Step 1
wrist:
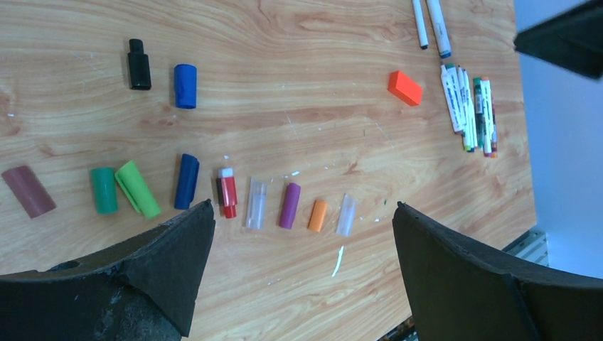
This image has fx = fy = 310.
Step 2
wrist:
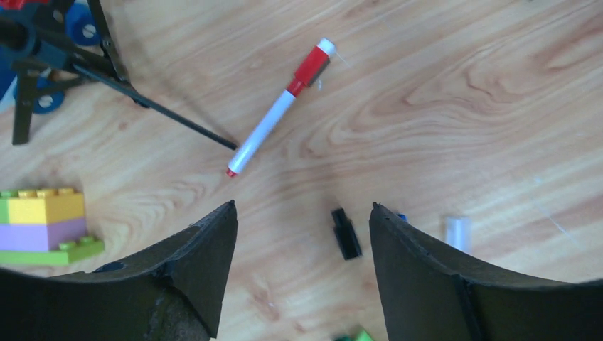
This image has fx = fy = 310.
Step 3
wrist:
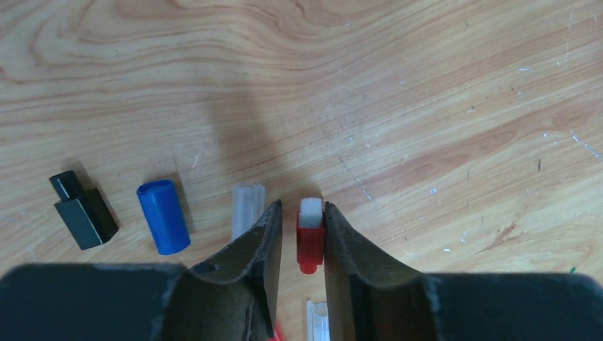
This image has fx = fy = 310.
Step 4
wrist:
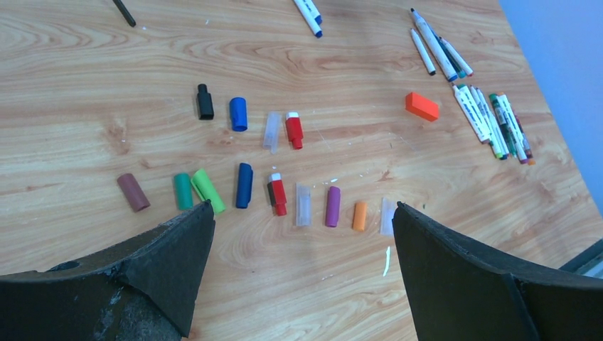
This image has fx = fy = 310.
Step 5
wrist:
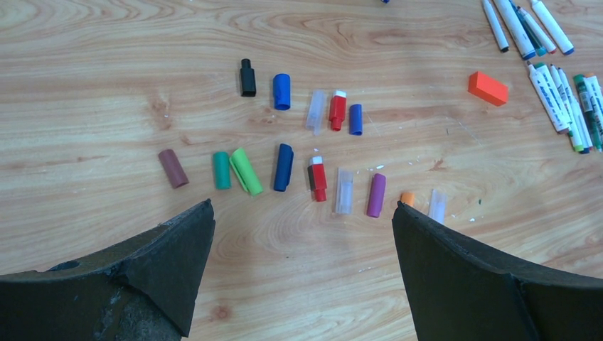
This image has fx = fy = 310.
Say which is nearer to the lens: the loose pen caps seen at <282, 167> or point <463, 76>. the loose pen caps seen at <282, 167>
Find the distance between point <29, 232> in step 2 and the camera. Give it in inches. 8.6 inches
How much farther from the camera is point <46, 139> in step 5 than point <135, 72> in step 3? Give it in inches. 3.9 inches
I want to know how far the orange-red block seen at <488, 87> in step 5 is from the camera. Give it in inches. 14.8 inches
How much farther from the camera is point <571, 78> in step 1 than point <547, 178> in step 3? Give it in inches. 16.6 inches
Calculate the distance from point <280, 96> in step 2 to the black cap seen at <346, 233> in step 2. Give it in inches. 3.9 inches
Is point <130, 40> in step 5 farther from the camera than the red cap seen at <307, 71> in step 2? yes
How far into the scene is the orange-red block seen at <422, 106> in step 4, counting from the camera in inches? 16.8 inches
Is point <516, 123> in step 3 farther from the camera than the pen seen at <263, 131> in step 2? no
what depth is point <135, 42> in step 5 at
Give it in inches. 10.3 inches
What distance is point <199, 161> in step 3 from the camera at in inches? 5.5 inches
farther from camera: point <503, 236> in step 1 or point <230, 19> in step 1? point <503, 236> in step 1
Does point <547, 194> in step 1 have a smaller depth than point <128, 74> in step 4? no
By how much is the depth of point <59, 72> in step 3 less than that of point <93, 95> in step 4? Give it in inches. 5.4 inches
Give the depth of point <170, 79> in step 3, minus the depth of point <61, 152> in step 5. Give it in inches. -3.9 inches
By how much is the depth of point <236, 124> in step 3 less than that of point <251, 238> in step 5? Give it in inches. 4.7 inches
